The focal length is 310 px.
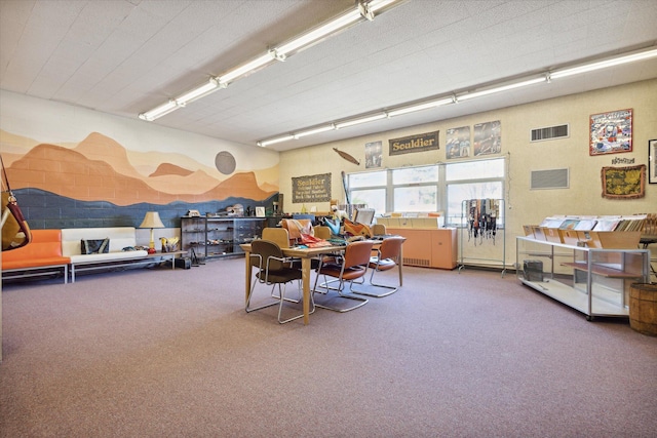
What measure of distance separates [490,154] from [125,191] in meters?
7.90

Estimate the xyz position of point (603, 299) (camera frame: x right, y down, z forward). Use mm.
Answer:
(3360, 980, 3791)

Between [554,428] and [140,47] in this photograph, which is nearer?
[554,428]

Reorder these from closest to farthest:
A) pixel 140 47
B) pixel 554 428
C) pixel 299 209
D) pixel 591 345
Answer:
pixel 554 428, pixel 591 345, pixel 140 47, pixel 299 209

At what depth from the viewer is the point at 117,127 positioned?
22.2 ft

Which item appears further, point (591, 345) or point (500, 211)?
point (500, 211)

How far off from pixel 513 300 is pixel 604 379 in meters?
2.09

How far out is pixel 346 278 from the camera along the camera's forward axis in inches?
144

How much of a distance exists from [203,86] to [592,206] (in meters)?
6.90

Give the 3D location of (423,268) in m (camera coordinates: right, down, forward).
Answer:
(2.05, 1.07, 6.70)

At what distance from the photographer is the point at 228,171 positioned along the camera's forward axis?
8867 millimetres

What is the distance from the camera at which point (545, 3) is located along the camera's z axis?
10.5ft

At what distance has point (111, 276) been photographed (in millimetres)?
6039

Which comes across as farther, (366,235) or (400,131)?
(400,131)

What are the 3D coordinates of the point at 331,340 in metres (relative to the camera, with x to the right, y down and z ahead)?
(0.02, 1.13, 2.88)

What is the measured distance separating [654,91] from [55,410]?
8.00m

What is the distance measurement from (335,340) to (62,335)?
2629 millimetres

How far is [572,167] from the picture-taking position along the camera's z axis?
5.52 metres

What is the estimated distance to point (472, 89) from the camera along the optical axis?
531 cm

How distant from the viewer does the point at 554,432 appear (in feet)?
5.39

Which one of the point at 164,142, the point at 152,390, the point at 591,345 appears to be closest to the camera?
the point at 152,390

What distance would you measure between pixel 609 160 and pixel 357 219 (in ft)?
14.3

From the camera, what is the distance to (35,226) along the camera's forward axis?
5750mm
